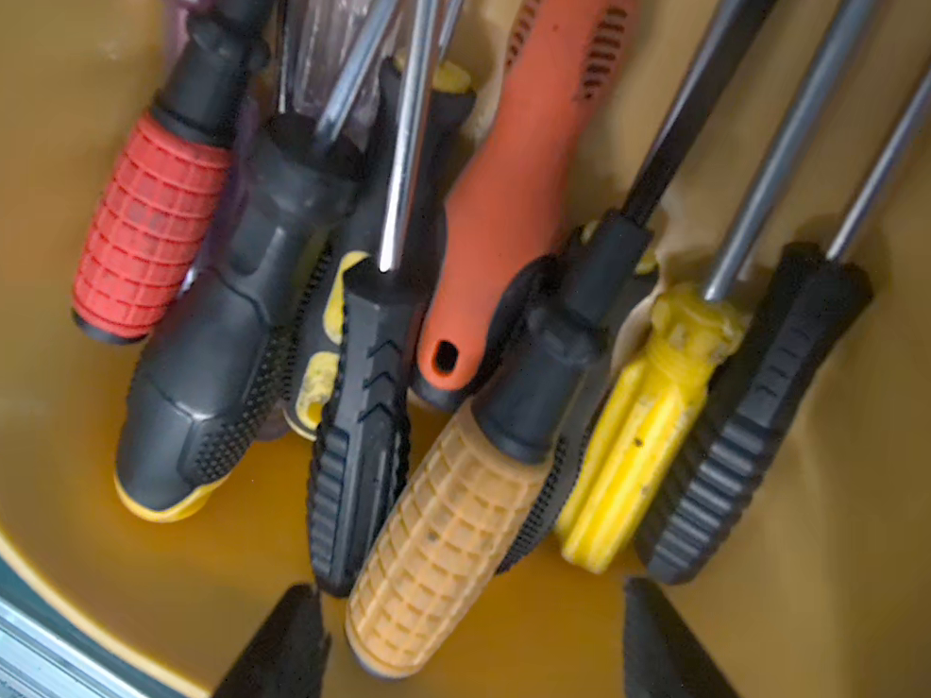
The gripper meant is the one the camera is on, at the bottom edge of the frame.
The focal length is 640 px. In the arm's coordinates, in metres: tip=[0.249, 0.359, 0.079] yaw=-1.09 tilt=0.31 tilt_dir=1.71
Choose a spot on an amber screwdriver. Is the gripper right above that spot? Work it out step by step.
Amber screwdriver: pixel (446, 551)
Going straight down, the gripper lands at: (489, 555)
Offset right in the image ≈ -0.008 m
Offset up in the image ≈ 0.001 m
Image right, in the arm's axes = (cos(yaw), sin(yaw)) = (cos(-1.09), sin(-1.09)) = (0.462, -0.887)
Image up, in the arm's axes = (-sin(yaw), cos(yaw)) = (0.887, 0.462)
Move = offset right * image right + offset up * image up = -0.008 * (0.462, -0.887) + 0.001 * (0.887, 0.462) = (-0.003, 0.008) m
Goal = tip + move = (0.249, 0.359) + (-0.003, 0.008) = (0.246, 0.367) m
Distance to move = sqrt((-0.003)^2 + 0.008^2) = 0.009 m
Lined up (within 0.02 m)? 0.009 < 0.02, so yes
